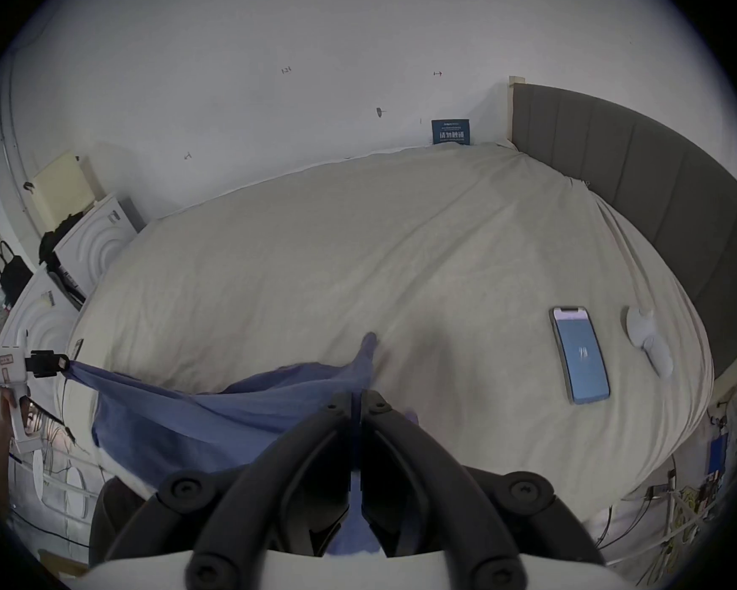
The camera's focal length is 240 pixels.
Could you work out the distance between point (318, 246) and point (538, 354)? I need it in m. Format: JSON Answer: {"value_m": 0.425}
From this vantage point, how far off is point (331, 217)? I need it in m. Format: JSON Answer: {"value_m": 0.544}
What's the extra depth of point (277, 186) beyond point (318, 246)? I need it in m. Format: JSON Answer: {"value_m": 0.326}
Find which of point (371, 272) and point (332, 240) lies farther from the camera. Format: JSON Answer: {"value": "point (332, 240)"}
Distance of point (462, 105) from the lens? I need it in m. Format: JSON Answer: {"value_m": 0.781}
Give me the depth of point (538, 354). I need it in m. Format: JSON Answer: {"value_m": 0.258}
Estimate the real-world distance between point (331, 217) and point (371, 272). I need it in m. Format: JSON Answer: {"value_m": 0.230}
